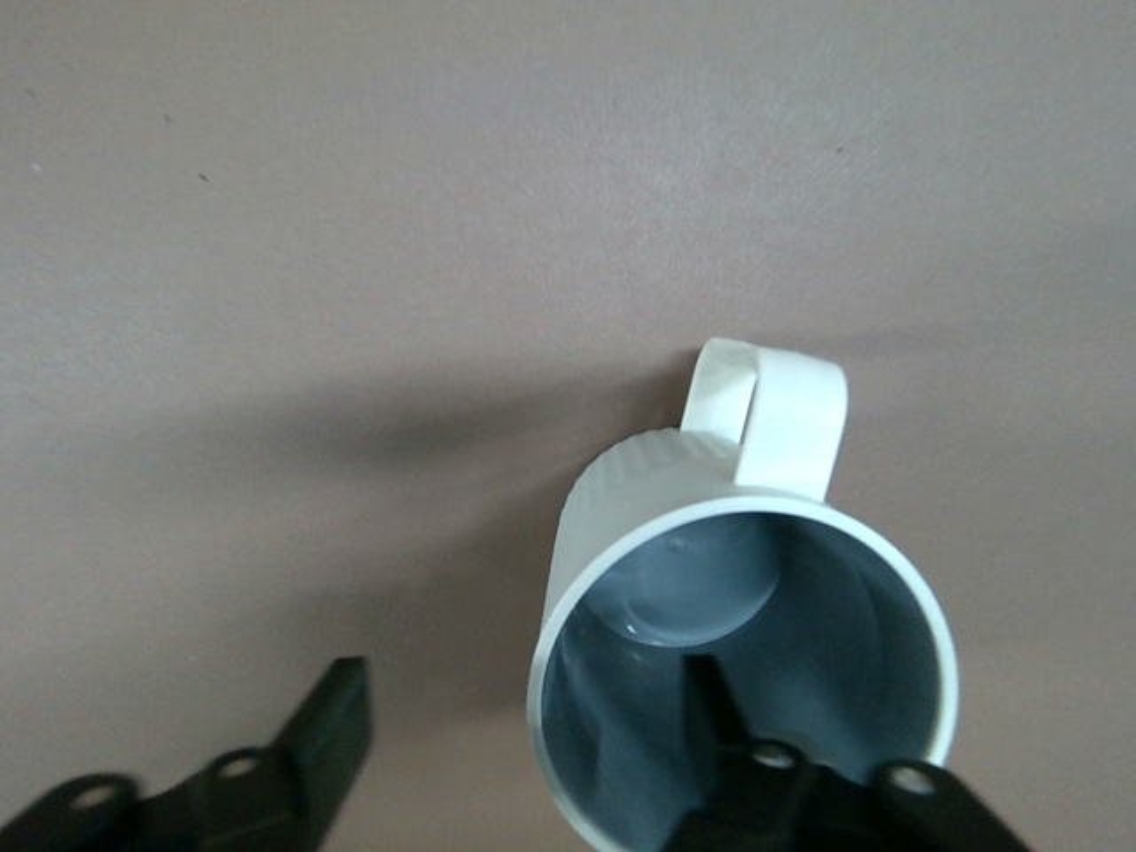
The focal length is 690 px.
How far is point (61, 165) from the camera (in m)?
0.200
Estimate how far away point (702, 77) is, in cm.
19.3
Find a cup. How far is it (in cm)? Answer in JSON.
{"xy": [703, 542], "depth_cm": 21.0}
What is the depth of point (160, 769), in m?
0.235
